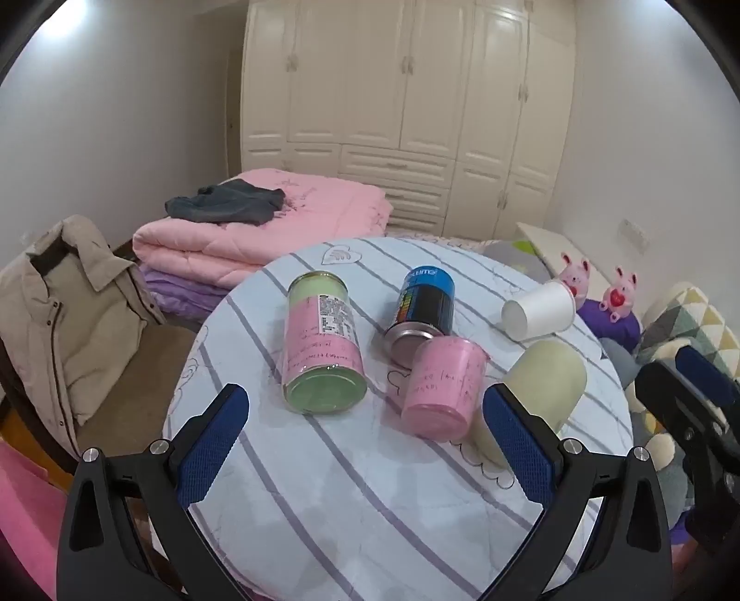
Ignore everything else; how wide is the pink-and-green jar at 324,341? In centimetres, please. It measures about 5.9 centimetres.
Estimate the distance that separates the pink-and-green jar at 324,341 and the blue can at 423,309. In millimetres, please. ~101 millimetres
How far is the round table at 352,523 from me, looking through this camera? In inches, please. Maybe 5.9 inches.
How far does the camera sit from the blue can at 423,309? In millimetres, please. Looks like 258 millimetres.
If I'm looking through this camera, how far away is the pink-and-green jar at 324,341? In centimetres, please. It's 20.6 centimetres away.
